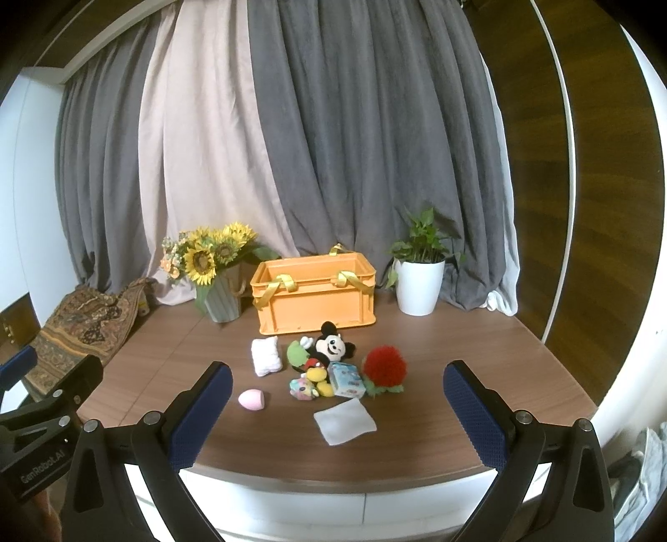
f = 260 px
Has the flat white cloth at 345,421 got more than 8in of space between it and the camera?
A) Yes
B) No
-> A)
Pick the farther one: the sunflower vase at 216,271 or the small pastel plush at 302,388.
A) the small pastel plush
B) the sunflower vase
-> B)
How far are the flat white cloth at 345,421 and the white potted plant at 419,275 from each other?
A) 9.1in
B) 25.9in
C) 15.4in
D) 5.4in
-> C)
Okay, how far behind the pink sponge egg at 250,399 does the rolled white cloth at 265,357 sit?
A) 6.4in
B) 9.2in
C) 4.5in
D) 3.2in
-> D)
